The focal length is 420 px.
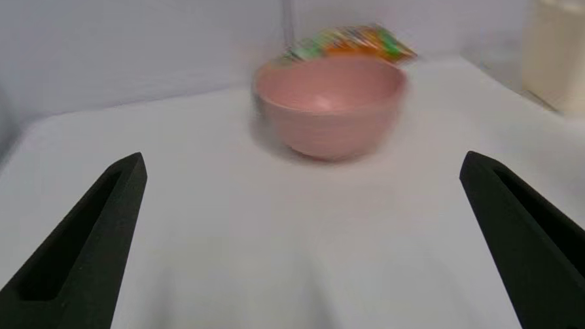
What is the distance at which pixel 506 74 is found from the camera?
586 millimetres

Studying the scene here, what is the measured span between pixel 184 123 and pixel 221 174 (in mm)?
139

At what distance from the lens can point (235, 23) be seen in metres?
0.580

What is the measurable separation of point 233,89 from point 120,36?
0.165 metres

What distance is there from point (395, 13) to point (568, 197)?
0.357 metres

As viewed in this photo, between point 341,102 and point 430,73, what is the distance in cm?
19.1

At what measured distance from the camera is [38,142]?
0.520 meters

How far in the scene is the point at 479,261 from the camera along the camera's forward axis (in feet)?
1.017

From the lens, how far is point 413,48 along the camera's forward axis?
0.644 m

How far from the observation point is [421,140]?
1.508 ft

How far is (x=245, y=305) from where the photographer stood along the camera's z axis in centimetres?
29.0

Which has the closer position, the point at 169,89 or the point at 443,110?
the point at 443,110

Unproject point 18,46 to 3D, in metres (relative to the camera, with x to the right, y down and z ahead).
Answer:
(-0.353, -0.152, 0.535)

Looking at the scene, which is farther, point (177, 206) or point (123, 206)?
point (177, 206)

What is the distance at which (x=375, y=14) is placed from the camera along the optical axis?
23.87 inches

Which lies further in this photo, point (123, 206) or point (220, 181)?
point (220, 181)

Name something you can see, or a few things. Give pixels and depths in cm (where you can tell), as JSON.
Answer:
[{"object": "bowl", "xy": [330, 103]}, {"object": "cookie", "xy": [347, 42], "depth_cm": 57.8}]

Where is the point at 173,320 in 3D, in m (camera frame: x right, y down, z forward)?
(-0.082, 0.107, 0.282)
